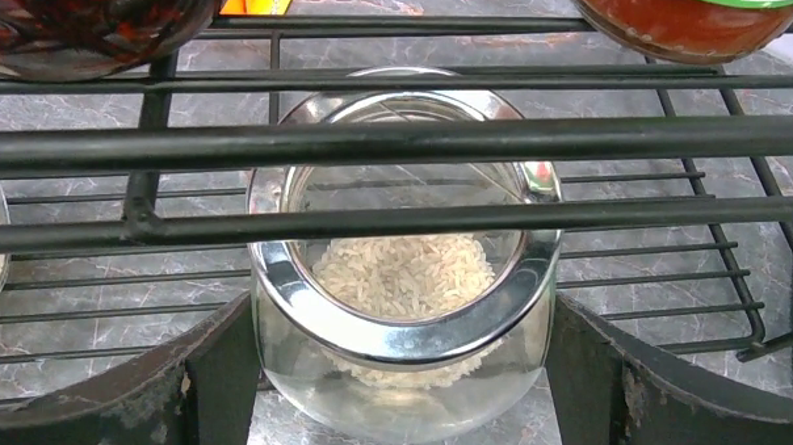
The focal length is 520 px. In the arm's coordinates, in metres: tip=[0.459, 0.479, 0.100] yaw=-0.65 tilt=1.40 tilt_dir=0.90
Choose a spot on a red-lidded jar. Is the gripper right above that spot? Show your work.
Red-lidded jar: at (91, 0)
Where the gripper would land: (403, 306)
Gap right in the picture ~ -0.056 m
Gap up in the picture ~ 0.013 m
Picture right, in the arm's axes = (cos(yaw), sin(yaw)) = (cos(-0.65), sin(-0.65)) = (0.796, -0.605)
Picture up, in the arm's axes = (-sin(yaw), cos(yaw)) = (0.605, 0.796)
Move = gap right * picture right + gap up * picture up = -0.056 * (0.796, -0.605) + 0.013 * (0.605, 0.796) = (-0.037, 0.044) m
Target = tip + move = (0.459, 0.479) + (-0.037, 0.044) = (0.422, 0.523) m
Distance to move = sqrt((-0.037)**2 + 0.044**2) = 0.057 m
Lined up (within 0.02 m)? 0.057 >= 0.02, so no
